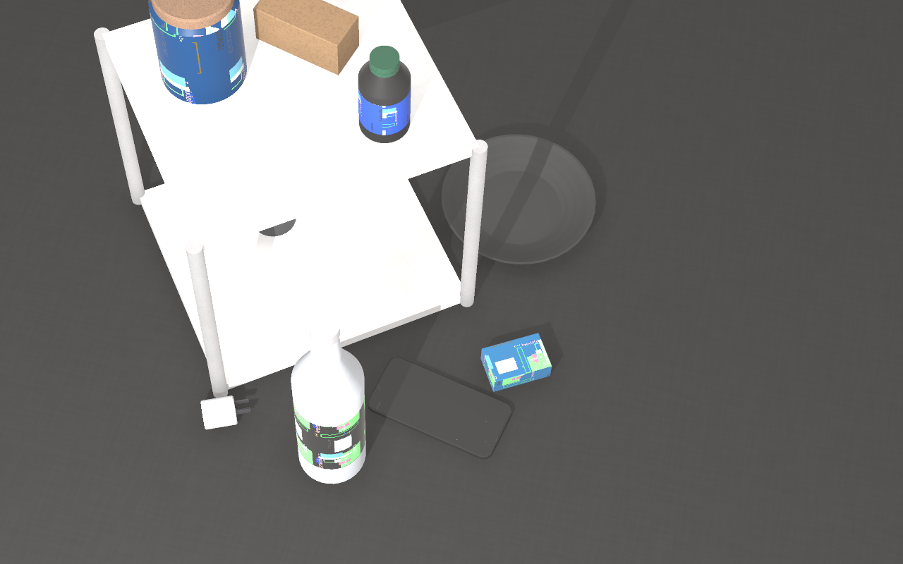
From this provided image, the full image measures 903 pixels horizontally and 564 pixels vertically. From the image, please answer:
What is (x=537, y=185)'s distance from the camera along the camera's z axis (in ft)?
7.104

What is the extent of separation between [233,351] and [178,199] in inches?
12.31

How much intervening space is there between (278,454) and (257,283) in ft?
0.711

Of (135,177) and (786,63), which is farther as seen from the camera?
(786,63)

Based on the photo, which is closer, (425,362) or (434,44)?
(425,362)

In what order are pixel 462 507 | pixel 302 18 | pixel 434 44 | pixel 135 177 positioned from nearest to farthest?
pixel 302 18 → pixel 462 507 → pixel 135 177 → pixel 434 44

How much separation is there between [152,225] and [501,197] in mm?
427

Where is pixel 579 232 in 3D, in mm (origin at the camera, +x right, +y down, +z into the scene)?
(154, -60, 2113)

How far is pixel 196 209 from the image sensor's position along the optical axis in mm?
1755

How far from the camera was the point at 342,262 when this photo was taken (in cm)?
209.0

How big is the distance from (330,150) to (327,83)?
0.278 feet

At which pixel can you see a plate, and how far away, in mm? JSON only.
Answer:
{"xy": [524, 199], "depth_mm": 2154}

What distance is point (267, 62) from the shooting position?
1.848 meters

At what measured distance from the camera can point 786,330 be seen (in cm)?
208.0

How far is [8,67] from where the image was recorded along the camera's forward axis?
2233mm

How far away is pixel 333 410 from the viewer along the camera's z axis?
1801 mm

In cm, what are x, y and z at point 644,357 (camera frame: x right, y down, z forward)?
(22.6, 8.9, 205.5)

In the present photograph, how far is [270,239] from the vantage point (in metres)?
2.102
